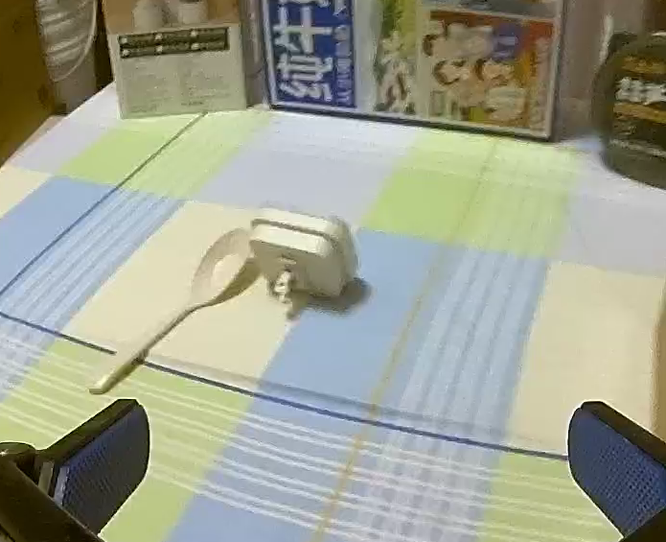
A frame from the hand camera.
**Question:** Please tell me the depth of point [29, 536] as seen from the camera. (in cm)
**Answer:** 7.0

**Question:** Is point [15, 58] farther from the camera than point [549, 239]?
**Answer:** Yes.

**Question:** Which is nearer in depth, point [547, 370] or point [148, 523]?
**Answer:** point [148, 523]

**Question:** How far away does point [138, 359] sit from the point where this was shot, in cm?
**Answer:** 43.6

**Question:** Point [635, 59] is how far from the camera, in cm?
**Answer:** 53.2

